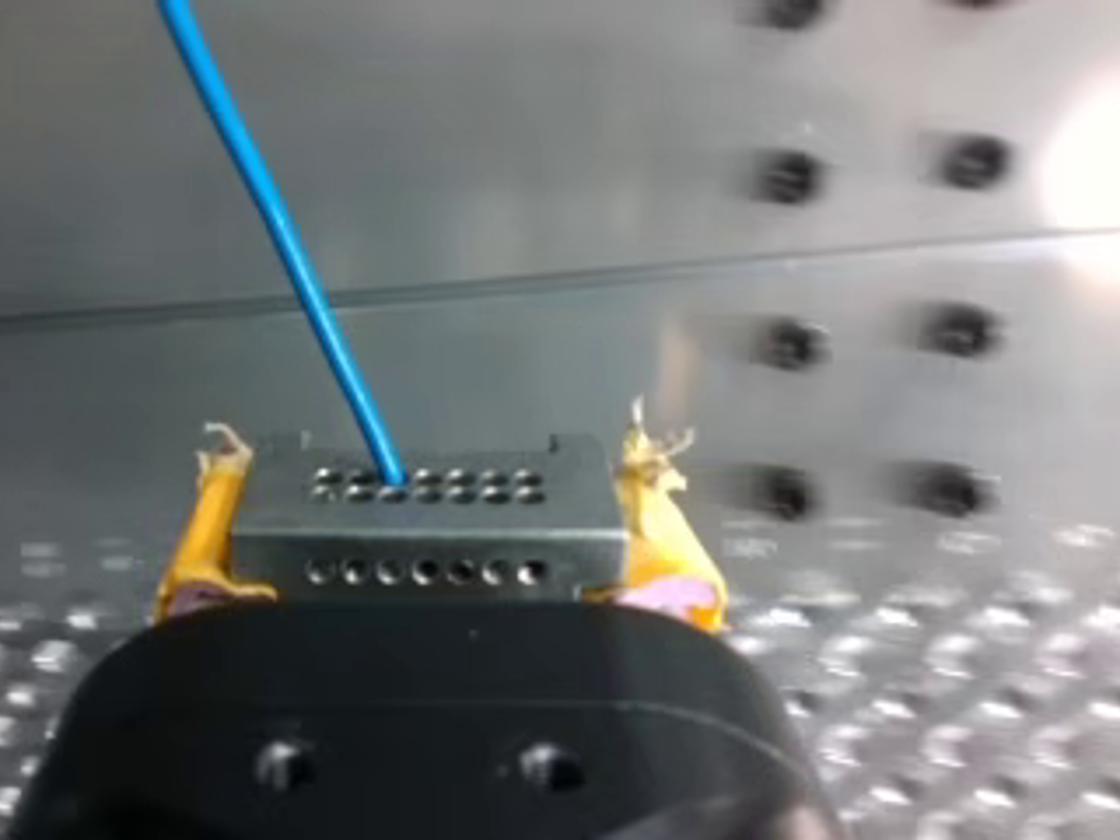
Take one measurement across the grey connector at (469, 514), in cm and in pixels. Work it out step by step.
True size ≈ 4.1 cm
Edge pixels: (239, 514), (617, 514)
Apparent size = 617 − 239 = 378 px
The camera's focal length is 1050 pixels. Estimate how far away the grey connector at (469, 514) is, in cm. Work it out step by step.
Depth = focal length × true size ÷ apparent size = 1050 × 4.1 ÷ 378 = 11.4 cm
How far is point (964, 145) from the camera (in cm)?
18.7
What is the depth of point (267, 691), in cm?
7.6
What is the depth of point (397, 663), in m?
0.079
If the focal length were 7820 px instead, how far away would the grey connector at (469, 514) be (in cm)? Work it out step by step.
Depth = focal length × true size ÷ apparent size = 7820 × 4.1 ÷ 378 = 84.8 cm
